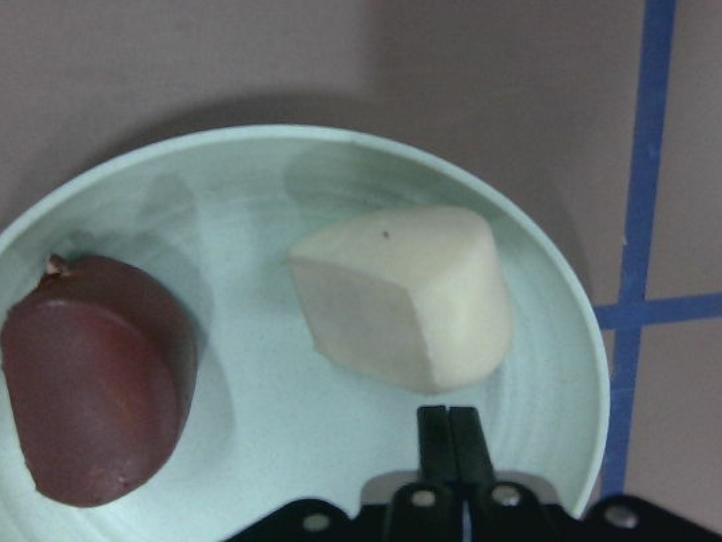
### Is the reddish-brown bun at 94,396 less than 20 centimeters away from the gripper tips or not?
Yes.

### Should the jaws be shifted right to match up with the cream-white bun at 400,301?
No.

